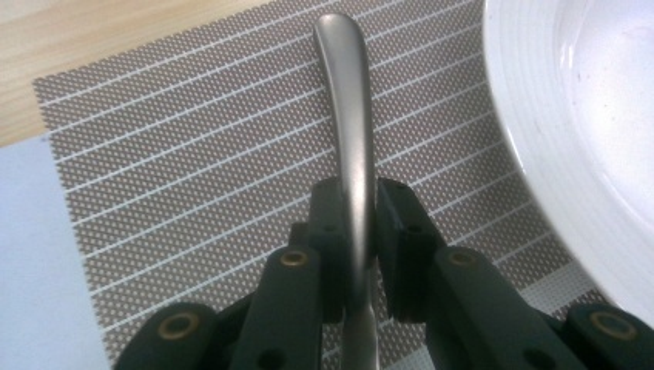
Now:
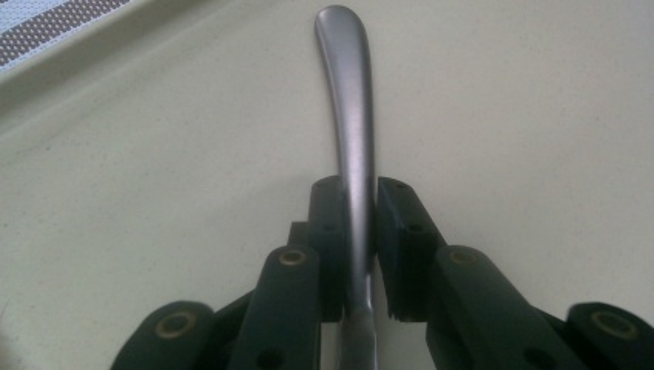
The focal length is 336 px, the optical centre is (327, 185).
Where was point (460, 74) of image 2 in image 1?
out of view
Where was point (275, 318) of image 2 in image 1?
on the gripper
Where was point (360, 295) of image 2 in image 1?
moved
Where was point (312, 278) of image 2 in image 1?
on the gripper
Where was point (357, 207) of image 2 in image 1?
moved
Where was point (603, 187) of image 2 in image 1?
out of view
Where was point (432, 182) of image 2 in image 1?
out of view
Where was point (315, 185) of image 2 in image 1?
moved
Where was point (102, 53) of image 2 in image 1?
out of view
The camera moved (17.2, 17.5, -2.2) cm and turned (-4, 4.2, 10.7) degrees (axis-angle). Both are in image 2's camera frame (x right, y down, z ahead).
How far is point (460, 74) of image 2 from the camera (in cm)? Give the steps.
Match in image 1: out of view, so can't triangulate
Estimated depth ≈ 12.8 cm
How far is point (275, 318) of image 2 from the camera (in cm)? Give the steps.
Match in image 1: it moves with the camera, so can't triangulate
Estimated depth ≈ 5.4 cm
